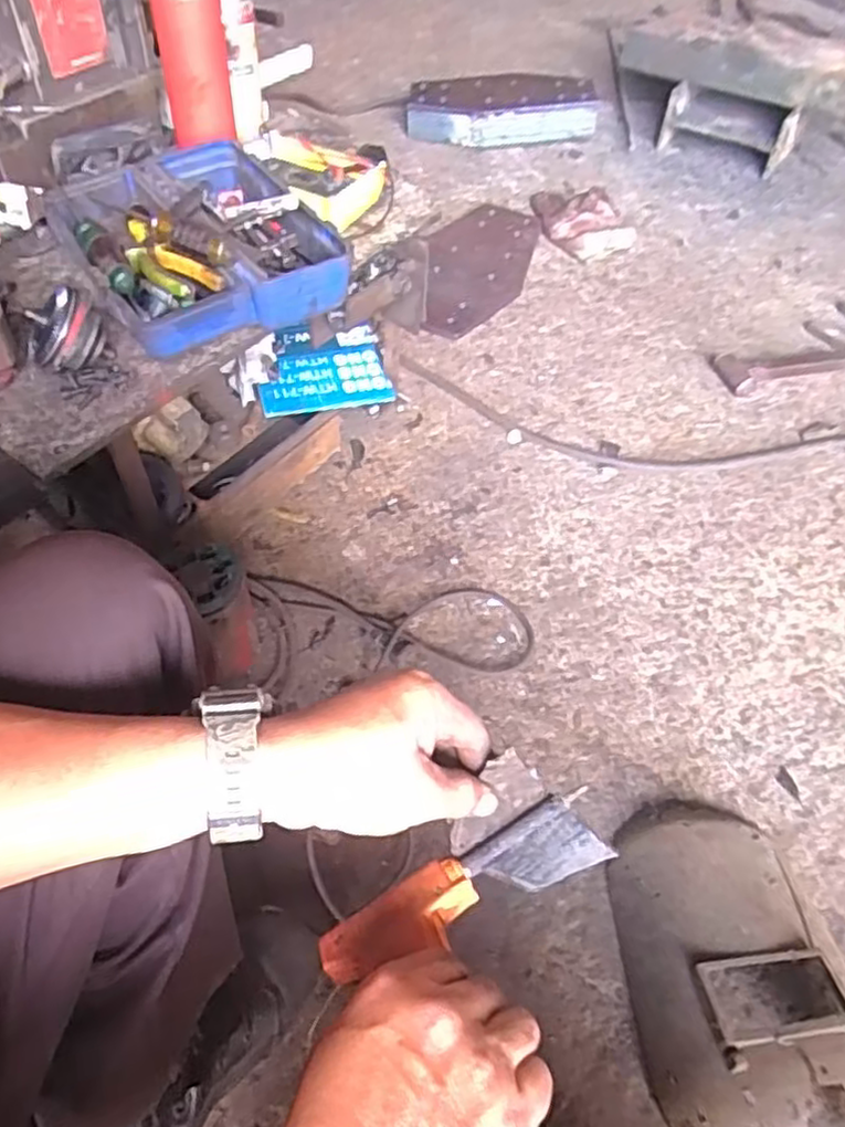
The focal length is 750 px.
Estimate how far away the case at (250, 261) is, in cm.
80.1
